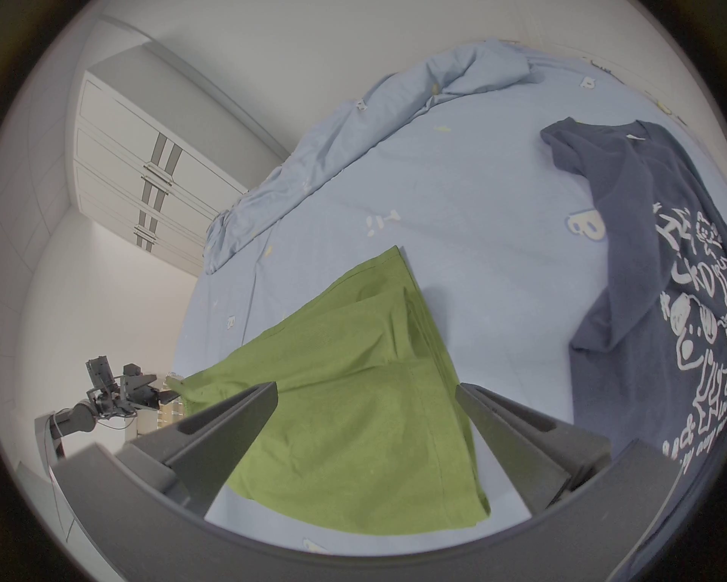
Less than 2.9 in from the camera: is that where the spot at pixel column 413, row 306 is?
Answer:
nope
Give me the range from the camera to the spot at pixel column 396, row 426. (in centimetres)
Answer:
12.9 cm
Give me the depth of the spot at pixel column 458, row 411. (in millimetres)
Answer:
119 mm
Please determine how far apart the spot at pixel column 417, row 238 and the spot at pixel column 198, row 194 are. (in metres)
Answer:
1.459 m
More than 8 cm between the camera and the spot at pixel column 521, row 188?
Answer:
yep
